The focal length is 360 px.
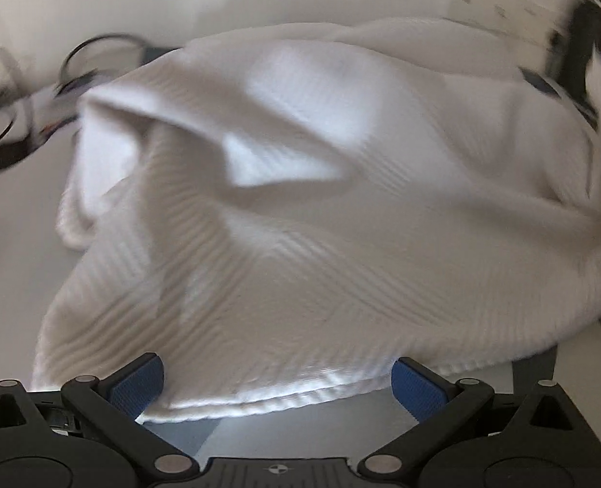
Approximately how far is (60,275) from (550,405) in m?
0.24

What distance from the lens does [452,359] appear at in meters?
0.15

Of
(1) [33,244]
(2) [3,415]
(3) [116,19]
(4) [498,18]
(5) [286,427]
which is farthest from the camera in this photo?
(4) [498,18]

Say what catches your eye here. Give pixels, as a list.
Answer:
- white garment [304, 224]

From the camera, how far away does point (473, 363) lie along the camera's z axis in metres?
0.15

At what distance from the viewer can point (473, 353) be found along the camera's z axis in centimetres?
15.3

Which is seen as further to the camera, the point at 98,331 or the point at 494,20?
the point at 494,20

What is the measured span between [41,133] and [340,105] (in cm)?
30.8

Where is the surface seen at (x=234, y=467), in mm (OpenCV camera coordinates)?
(-12, 41, 57)

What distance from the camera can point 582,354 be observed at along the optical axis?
0.18m

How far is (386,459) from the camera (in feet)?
0.20

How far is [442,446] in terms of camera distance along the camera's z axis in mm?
66

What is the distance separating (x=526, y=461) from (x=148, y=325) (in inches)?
5.66

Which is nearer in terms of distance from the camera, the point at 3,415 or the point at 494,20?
the point at 3,415

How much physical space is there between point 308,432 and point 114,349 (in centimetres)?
9.2

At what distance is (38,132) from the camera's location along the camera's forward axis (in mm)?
304

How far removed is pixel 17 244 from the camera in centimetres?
19.9

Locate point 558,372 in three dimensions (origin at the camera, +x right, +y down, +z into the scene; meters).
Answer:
(0.159, 0.072, 0.170)
